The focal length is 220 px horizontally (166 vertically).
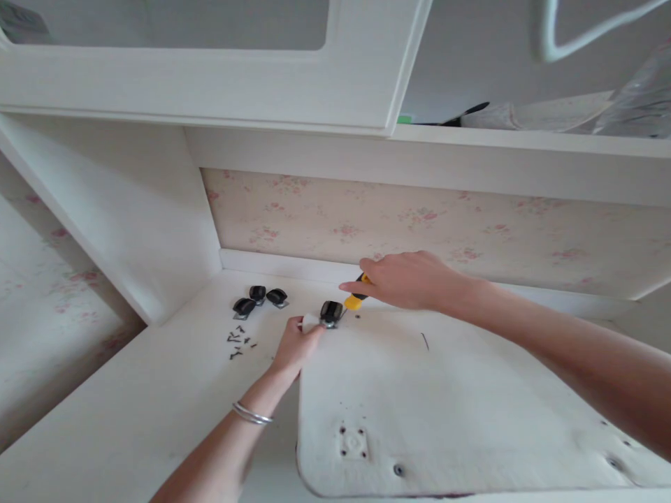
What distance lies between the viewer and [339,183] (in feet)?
1.67

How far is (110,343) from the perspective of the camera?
1.553 feet

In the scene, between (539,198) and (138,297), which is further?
(539,198)

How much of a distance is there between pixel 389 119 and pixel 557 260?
2.428 ft

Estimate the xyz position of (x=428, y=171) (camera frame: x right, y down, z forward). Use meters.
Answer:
(0.196, -0.226, 0.480)

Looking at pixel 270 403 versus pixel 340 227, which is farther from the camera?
pixel 340 227

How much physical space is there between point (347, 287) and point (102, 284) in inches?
20.93

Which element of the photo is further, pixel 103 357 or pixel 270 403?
pixel 103 357

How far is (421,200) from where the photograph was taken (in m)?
0.53

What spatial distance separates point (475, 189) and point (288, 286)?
1.859 feet

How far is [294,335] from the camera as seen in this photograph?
38.2 centimetres

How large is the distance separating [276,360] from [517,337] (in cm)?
31.2

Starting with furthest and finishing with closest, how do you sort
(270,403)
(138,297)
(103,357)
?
(103,357), (138,297), (270,403)

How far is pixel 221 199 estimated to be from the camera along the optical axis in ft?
1.85

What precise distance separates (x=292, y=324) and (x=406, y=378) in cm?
22.1

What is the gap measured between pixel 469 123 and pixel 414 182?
0.21 meters

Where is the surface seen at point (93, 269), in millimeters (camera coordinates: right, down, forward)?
(-491, 48, 396)

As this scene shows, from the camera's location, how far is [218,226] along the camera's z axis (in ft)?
2.09

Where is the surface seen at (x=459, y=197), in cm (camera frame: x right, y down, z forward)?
(27.9, -16.1, 51.6)

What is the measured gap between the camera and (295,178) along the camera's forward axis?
0.50 meters

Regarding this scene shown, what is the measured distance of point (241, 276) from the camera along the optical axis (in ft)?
2.13

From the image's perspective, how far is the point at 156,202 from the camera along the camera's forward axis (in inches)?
15.17

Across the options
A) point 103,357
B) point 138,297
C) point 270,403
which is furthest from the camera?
point 103,357
